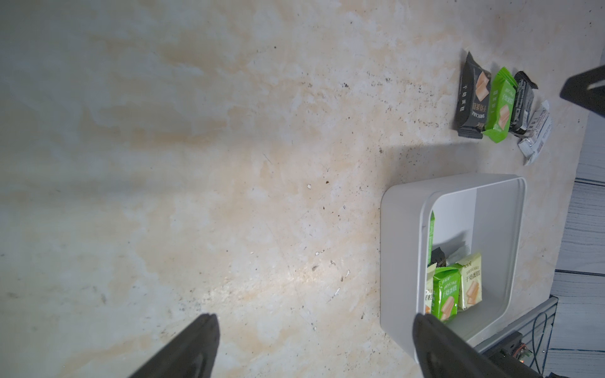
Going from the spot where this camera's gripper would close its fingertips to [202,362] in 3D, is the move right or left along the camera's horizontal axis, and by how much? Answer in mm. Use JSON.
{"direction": "left", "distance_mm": 40}

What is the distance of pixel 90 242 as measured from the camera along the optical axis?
0.449ft

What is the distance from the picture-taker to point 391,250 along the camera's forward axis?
0.23 meters

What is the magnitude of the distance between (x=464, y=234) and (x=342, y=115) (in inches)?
10.40

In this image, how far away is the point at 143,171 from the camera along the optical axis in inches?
5.63

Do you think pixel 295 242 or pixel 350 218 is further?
pixel 350 218

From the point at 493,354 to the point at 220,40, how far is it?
25.17 inches

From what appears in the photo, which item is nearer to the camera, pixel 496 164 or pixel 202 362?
pixel 202 362

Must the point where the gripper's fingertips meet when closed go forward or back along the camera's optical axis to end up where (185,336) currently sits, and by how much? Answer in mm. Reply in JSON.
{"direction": "back", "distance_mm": 20}

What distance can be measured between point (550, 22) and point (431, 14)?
28.8 centimetres

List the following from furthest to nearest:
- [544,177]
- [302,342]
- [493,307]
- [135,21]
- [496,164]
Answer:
[544,177], [496,164], [493,307], [302,342], [135,21]

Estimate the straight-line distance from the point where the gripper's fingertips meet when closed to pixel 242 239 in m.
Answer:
0.10

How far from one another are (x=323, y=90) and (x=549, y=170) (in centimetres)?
53.3

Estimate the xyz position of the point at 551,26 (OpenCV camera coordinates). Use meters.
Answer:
(0.396, -0.252, 0.341)

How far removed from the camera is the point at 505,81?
0.920 ft

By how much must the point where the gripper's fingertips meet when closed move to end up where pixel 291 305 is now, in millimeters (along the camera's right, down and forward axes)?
(-14, 53, 114)

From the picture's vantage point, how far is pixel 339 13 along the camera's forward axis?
18.5 centimetres

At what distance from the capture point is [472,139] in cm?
29.6

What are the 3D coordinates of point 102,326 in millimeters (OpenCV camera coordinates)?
(-141, 86, 146)

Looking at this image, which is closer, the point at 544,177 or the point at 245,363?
the point at 245,363

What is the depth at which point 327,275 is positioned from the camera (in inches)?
8.77

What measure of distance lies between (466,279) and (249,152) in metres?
0.31

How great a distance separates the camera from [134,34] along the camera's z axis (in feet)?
0.43

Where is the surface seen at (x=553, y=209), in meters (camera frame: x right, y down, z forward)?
(0.547, 0.032, 0.466)

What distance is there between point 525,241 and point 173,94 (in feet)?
2.06

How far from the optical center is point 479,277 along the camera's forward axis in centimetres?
29.2

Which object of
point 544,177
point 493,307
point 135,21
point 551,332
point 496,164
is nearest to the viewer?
point 135,21
